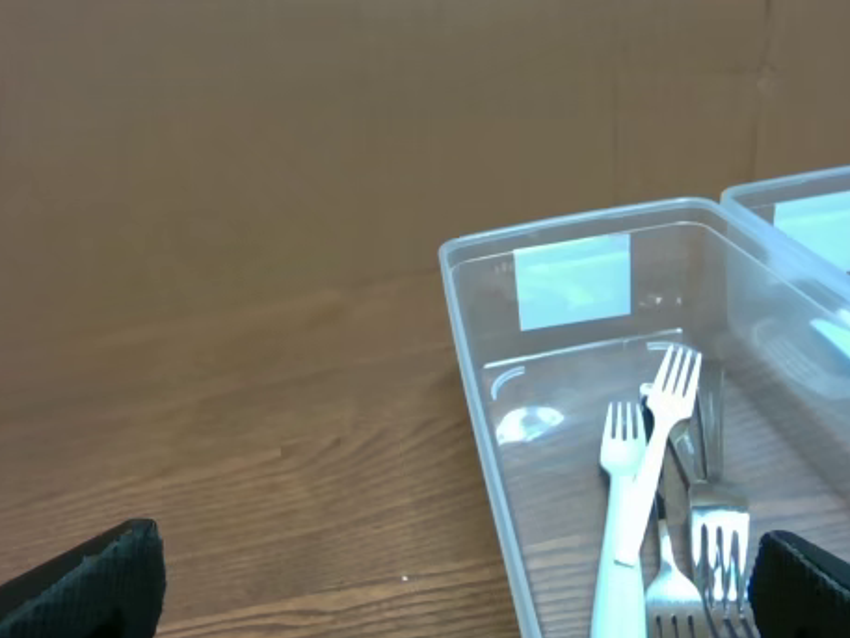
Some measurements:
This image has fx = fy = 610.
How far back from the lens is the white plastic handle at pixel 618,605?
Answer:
25.8 cm
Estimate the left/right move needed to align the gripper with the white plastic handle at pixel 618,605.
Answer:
6.8 cm right
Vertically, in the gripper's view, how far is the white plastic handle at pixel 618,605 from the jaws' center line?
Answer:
14.5 cm down
